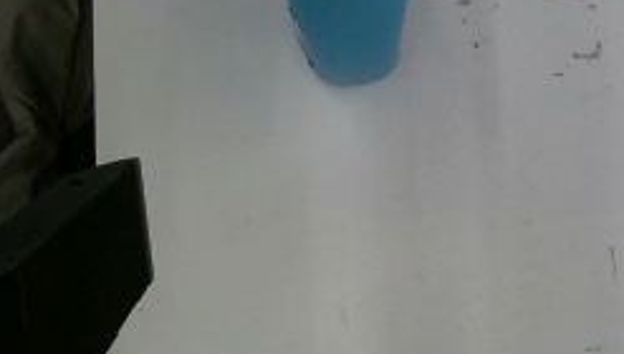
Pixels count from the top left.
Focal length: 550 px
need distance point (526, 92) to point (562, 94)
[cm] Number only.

1.7

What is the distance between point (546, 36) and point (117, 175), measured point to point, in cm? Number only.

22.8

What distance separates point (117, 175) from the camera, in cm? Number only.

8.9

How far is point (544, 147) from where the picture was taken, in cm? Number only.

24.9

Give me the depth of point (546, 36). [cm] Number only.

25.3

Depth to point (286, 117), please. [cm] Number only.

26.5

